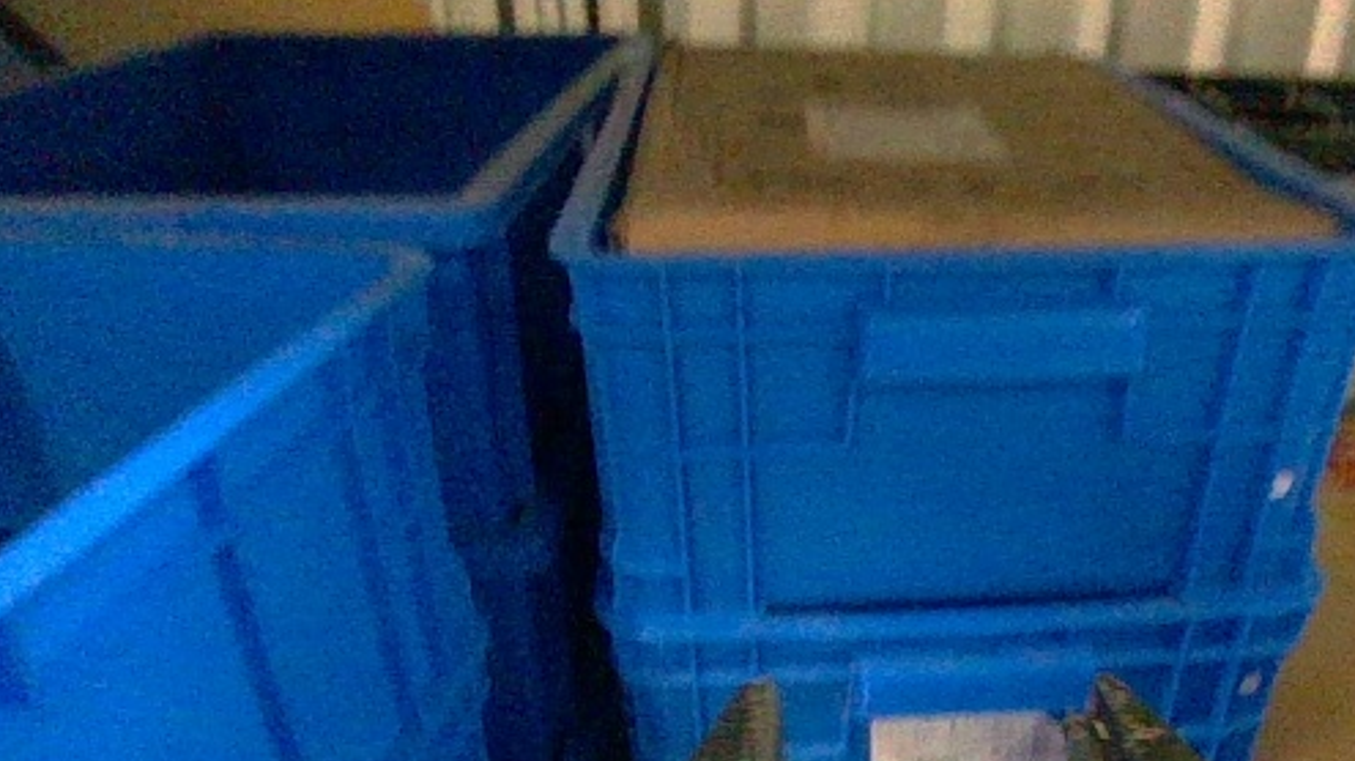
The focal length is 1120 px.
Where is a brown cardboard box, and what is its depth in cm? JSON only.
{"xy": [770, 151], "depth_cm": 53.8}
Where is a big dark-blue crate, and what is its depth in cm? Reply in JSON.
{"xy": [849, 672], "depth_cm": 47.4}
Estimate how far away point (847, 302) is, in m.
0.41
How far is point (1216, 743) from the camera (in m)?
0.52
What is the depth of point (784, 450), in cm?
43.1
